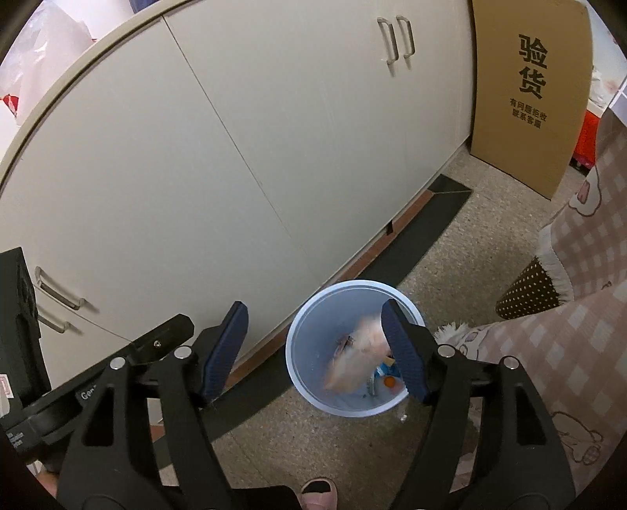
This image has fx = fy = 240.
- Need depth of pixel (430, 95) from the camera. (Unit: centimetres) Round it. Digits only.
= 51
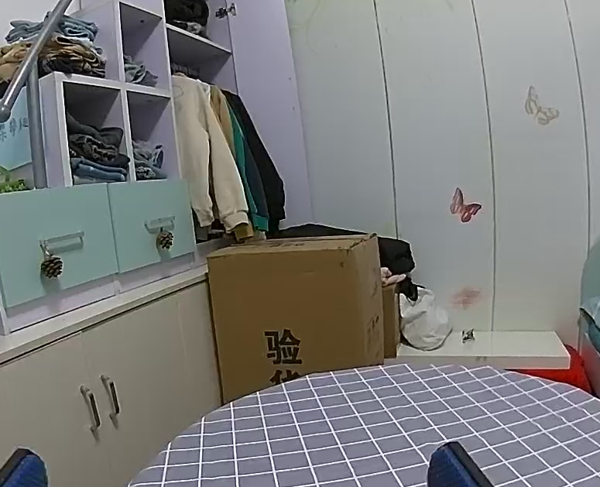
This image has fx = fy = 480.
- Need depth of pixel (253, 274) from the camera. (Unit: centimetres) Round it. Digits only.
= 132
